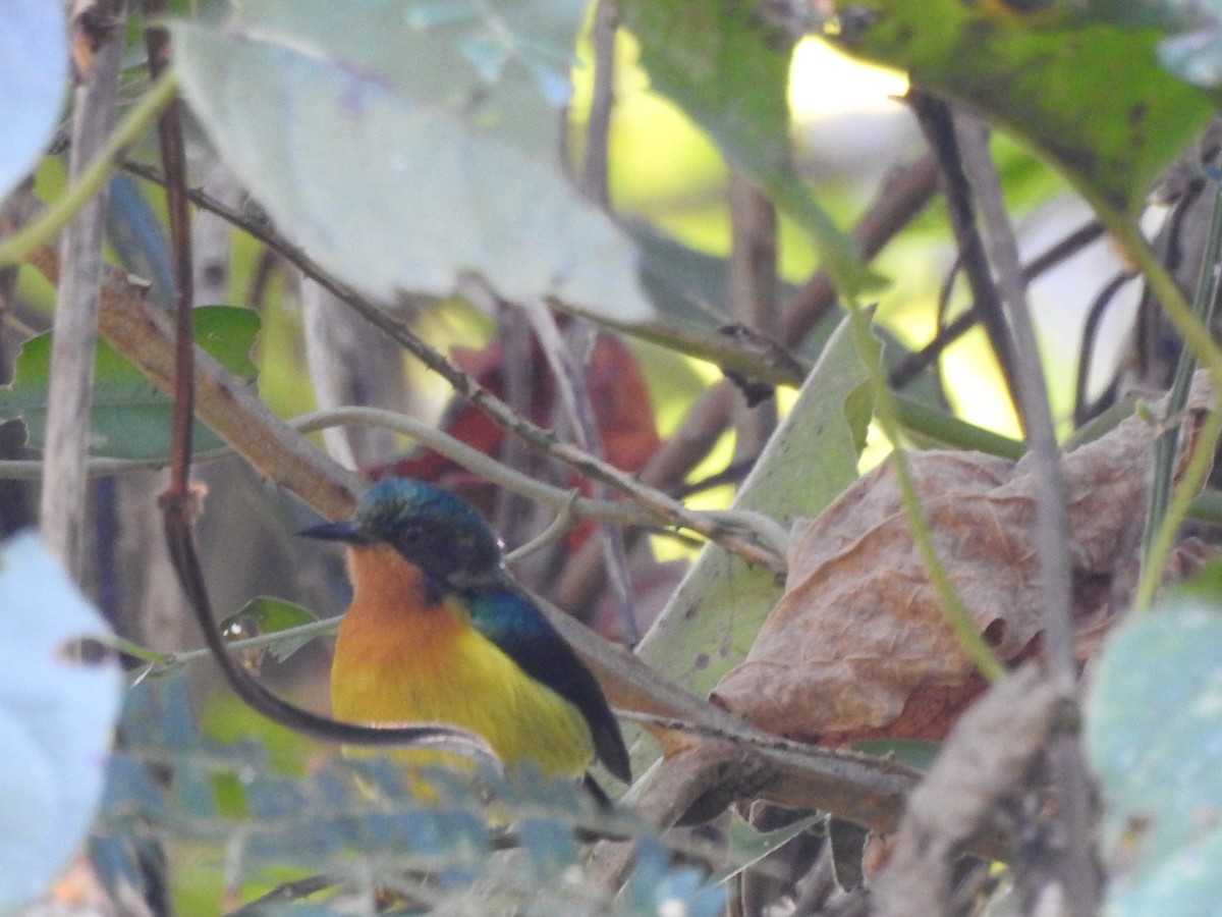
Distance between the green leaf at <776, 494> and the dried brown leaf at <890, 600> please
9.1 cm
